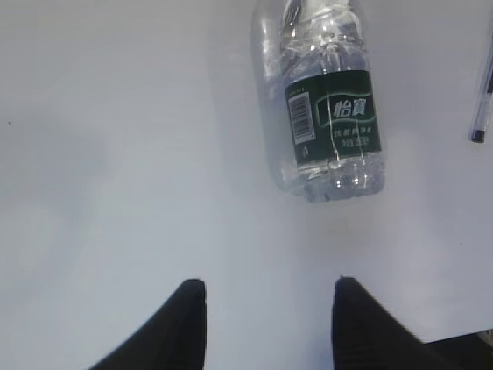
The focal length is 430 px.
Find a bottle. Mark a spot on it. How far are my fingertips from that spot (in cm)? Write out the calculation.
Where the fingertips would meet: pixel (270, 309), depth ≈ 12.0 cm
Bottle: pixel (325, 63), depth ≈ 27.7 cm
Forward = object depth − fingertip depth = 27.7 − 12.0 = 15.7 cm
Right of the fingertips ≈ 3.8 cm
Down from the fingertips ≈ -11.7 cm
Straight-line distance = √(forward² + right² + down²) = √(15.7² + 3.8² + (-11.7)²) = 19.9 cm
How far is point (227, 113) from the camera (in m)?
0.326
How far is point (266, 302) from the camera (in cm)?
33.1
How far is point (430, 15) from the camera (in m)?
0.338
